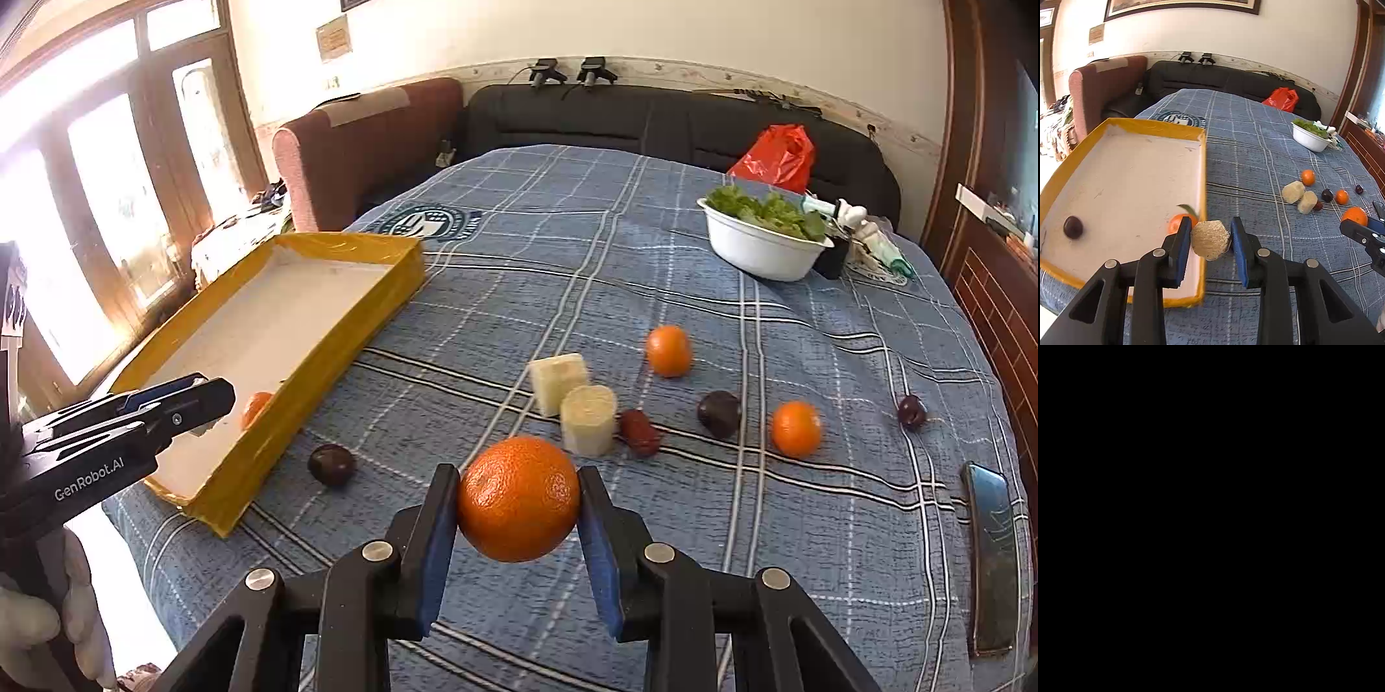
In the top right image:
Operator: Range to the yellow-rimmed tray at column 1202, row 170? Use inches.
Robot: 10
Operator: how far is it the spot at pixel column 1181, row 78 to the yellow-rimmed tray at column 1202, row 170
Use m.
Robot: 1.49
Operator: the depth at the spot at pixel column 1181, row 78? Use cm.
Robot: 138
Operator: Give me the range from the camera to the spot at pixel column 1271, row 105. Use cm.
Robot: 113
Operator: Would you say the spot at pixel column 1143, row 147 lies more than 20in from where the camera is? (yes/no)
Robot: no
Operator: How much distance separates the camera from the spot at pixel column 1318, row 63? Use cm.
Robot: 125
